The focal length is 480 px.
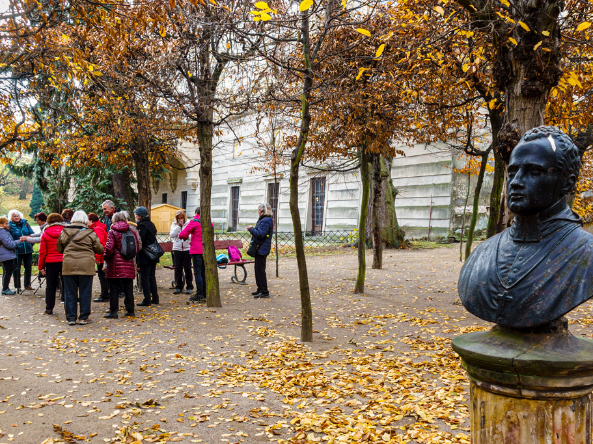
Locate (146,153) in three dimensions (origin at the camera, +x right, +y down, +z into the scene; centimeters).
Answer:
(-447, -206, 1436)

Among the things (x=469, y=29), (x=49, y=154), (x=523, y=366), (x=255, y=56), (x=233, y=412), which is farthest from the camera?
(x=49, y=154)

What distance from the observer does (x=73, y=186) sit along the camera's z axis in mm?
21402

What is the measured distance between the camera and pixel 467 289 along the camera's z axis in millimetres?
2776

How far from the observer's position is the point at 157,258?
31.7 feet

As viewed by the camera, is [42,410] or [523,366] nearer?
[523,366]

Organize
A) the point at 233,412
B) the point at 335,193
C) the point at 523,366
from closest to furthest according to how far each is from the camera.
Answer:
the point at 523,366 → the point at 233,412 → the point at 335,193

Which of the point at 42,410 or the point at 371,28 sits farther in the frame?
the point at 371,28

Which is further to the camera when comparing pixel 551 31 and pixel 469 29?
pixel 469 29

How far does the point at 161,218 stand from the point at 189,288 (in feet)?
70.0

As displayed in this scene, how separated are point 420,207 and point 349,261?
23.7 feet

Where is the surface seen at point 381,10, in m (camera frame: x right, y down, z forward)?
(1.70, -4.24, 9.58)

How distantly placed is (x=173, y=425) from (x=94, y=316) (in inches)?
215

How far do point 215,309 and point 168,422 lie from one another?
507 centimetres

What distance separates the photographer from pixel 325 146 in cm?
1096

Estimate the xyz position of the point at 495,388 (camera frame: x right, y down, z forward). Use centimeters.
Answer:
(106, 89, 253)

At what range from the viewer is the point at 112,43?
7.10 meters

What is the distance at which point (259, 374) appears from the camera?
5.71 metres

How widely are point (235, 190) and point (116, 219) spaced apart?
25519 mm

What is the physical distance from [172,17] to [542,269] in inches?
296

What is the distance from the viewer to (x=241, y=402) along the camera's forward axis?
4880 millimetres

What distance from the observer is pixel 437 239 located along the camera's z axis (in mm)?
22053

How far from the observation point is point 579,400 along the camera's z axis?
2.45 metres
